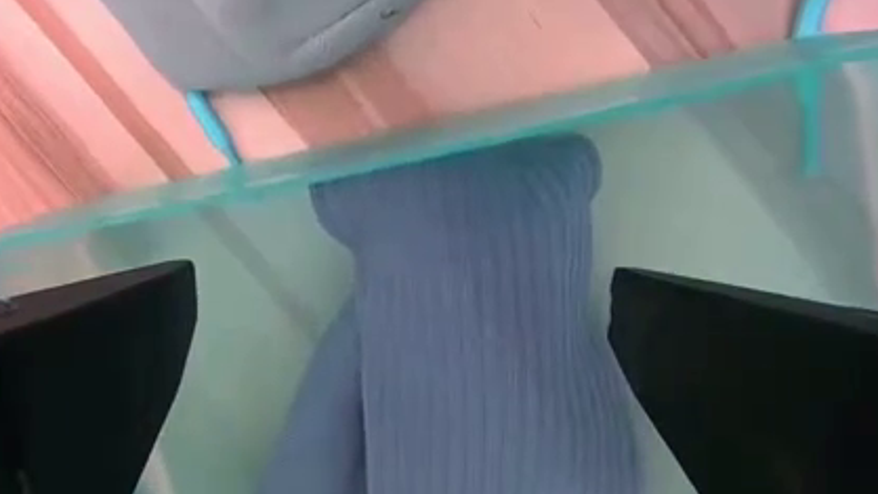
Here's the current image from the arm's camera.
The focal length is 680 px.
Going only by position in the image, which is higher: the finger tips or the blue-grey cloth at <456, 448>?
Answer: the finger tips
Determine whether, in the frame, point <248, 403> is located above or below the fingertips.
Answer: below
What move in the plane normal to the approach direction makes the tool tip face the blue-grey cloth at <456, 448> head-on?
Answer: 21 mm right / 80 mm down
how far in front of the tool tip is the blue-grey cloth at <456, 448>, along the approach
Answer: 54 mm
